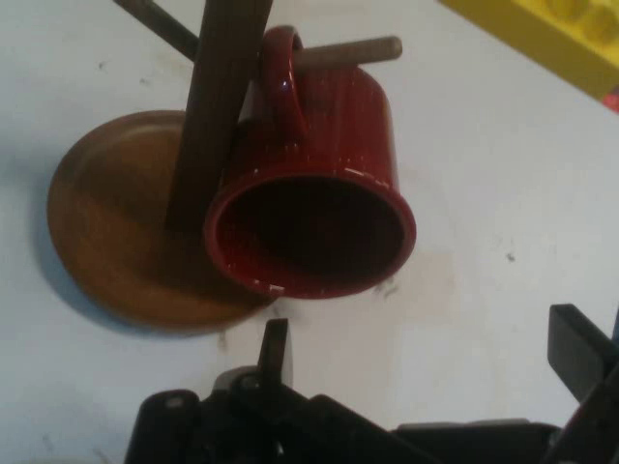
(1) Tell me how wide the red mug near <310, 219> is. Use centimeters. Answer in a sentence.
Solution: Measured across, the red mug near <310, 219> comes to 8.0cm.
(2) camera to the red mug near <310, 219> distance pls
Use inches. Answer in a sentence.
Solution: The estimated depth of the red mug near <310, 219> from the camera is 13.1in.
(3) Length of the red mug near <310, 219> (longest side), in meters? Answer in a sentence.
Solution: Lengthwise, the red mug near <310, 219> comes in at around 0.119m.
